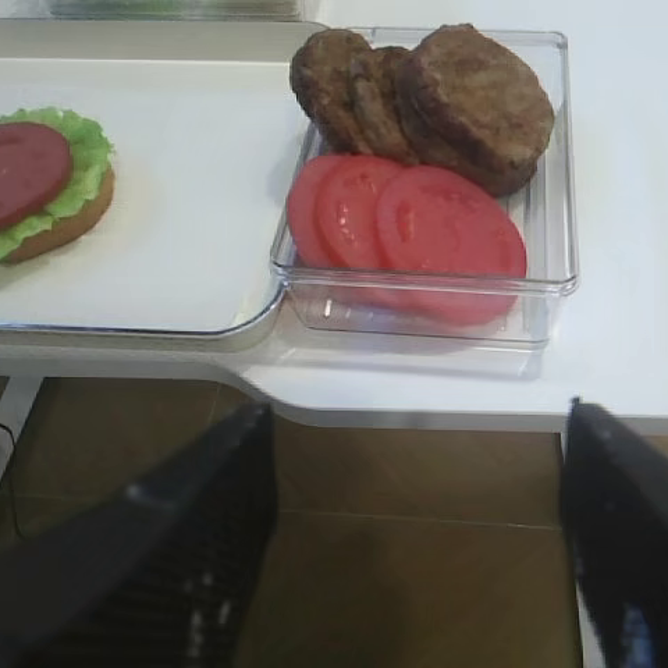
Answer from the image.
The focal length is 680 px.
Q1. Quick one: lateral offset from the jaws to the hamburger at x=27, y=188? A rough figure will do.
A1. Probably 20 cm left.

